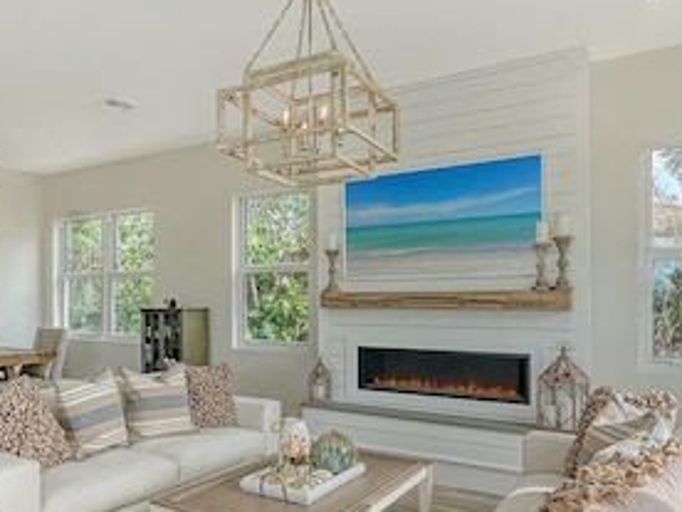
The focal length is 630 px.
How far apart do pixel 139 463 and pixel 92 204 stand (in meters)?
4.82

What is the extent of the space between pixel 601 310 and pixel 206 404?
107 inches

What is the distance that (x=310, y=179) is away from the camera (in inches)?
116

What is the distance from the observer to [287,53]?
166 inches

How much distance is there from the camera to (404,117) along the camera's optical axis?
202 inches

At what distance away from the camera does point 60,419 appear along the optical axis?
123 inches

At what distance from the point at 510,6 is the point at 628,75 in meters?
1.29

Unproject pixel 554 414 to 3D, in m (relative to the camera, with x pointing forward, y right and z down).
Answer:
(4.46, 1.35, 1.06)

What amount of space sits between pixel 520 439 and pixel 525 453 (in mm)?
997

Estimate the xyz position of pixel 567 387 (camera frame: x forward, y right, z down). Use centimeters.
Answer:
(445, 141, 87)

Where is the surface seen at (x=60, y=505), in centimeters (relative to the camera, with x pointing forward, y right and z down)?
(253, -123, 110)

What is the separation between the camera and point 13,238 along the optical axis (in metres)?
7.09

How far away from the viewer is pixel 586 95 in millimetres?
4622

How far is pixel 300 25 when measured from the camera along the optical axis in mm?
3772

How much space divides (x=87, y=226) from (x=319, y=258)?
3.43 metres

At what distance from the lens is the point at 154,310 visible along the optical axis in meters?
6.20

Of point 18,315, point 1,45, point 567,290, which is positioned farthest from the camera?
point 18,315

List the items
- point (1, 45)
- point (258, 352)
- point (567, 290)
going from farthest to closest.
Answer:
point (258, 352)
point (567, 290)
point (1, 45)

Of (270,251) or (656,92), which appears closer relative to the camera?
(656,92)

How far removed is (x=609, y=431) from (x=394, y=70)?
289cm

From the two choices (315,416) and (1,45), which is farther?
(315,416)

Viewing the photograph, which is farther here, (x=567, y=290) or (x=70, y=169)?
(x=70, y=169)

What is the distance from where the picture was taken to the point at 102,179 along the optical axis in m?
7.05
